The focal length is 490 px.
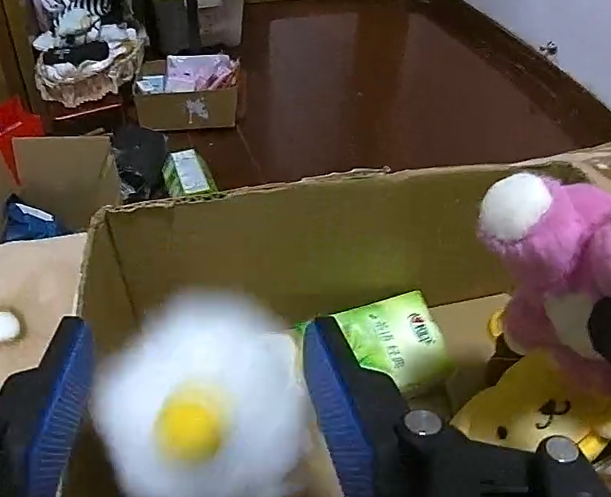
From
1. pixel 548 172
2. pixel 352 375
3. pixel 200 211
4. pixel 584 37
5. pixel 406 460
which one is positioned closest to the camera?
pixel 406 460

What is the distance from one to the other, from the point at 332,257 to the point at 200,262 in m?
0.063

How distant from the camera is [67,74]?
3.038ft

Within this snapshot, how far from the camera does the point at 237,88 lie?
42.96 inches

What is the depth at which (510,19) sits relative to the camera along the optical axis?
4.978 feet

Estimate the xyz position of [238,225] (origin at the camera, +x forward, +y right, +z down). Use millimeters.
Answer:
(211, -29, -10)

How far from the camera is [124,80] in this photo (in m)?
1.016

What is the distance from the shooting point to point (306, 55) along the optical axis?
4.878ft

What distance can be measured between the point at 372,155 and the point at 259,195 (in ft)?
3.310

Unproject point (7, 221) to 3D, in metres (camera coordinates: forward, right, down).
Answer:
(0.652, -0.449, -0.035)

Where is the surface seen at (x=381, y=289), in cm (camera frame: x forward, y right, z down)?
(26.5, 4.2, 2.3)

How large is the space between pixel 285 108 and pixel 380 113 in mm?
264

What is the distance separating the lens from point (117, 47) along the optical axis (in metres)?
0.993

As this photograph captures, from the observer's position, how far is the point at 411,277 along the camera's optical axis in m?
0.262

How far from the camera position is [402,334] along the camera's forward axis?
9.82 inches

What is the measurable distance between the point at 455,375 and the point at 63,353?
0.228 m

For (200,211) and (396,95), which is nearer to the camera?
(200,211)

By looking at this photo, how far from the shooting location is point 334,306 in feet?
0.883

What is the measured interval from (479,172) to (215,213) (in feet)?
0.398

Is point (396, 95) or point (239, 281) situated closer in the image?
point (239, 281)

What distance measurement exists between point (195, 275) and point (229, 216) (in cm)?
4.0

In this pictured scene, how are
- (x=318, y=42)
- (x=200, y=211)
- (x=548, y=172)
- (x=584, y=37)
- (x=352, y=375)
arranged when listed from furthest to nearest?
(x=318, y=42) → (x=584, y=37) → (x=548, y=172) → (x=200, y=211) → (x=352, y=375)
